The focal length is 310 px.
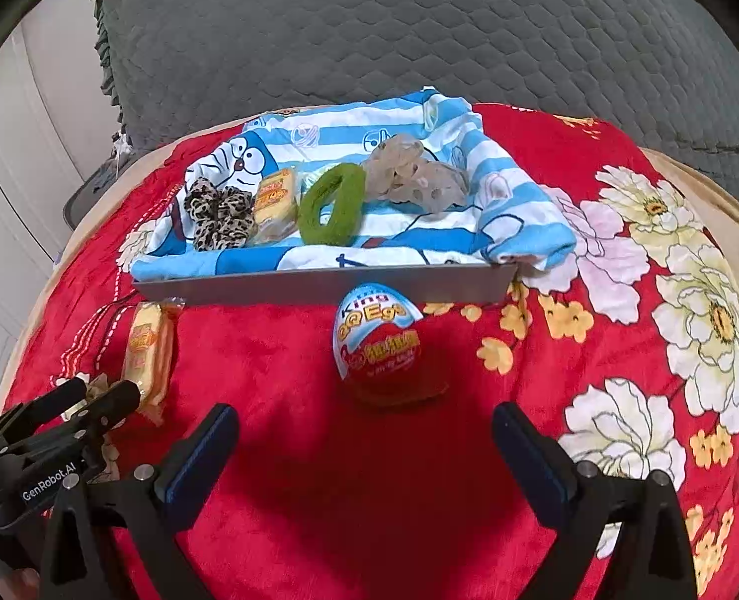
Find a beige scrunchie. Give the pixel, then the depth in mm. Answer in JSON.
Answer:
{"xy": [415, 174], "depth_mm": 208}

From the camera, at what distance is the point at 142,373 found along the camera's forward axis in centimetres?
17.1

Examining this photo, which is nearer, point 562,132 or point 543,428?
point 543,428

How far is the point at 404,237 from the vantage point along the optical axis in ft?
0.75

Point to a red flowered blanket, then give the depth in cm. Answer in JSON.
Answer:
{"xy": [594, 318], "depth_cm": 15.7}

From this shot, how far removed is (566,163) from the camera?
0.881 ft

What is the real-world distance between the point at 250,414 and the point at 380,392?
0.270 ft

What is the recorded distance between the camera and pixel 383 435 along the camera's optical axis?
0.15 metres

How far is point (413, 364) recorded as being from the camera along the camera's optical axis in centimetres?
14.5

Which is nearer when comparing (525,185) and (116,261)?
(525,185)

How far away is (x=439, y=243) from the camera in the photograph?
217 mm

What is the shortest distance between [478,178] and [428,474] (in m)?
0.21

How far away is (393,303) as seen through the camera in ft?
0.51

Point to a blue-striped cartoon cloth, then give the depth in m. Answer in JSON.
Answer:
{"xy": [405, 119], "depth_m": 0.300}

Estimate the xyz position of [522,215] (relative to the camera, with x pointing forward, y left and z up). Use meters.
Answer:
(0.160, -0.090, 0.051)

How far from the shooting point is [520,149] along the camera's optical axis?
0.974 ft

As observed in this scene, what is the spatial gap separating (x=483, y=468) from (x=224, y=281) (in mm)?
197

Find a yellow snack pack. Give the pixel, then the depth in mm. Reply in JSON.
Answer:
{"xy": [276, 201], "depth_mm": 240}

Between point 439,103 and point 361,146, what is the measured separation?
0.345 ft

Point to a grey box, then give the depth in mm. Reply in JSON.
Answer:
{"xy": [321, 283], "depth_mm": 190}

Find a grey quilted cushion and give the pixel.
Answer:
(420,35)

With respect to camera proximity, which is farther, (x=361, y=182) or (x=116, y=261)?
(x=116, y=261)

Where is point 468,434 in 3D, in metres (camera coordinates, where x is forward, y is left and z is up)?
(0.140, -0.051, -0.068)
